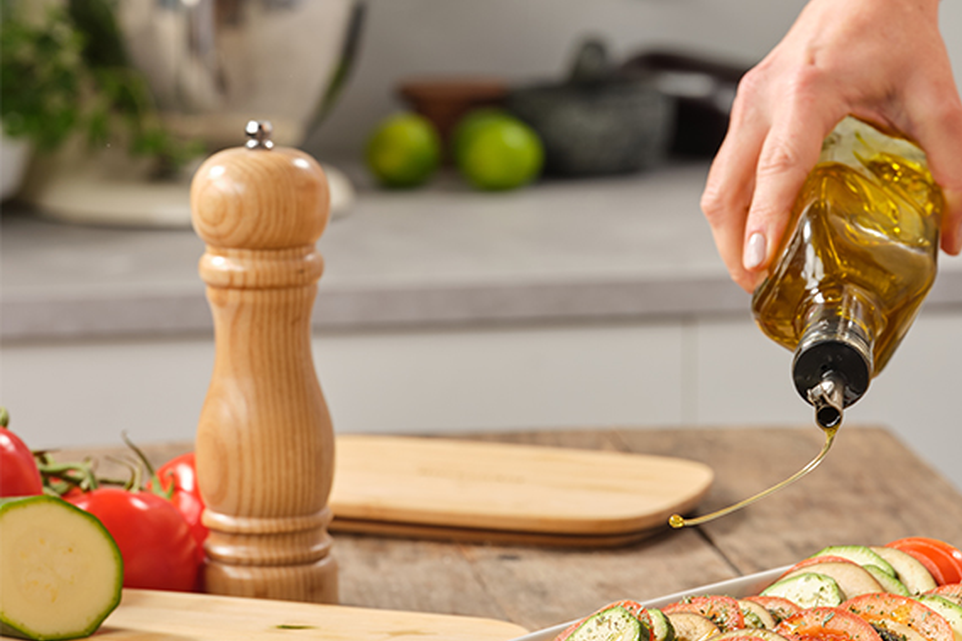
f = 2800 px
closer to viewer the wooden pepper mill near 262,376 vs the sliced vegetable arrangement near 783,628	The sliced vegetable arrangement
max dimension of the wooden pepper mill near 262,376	23 cm
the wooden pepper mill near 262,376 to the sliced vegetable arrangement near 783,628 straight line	32 cm
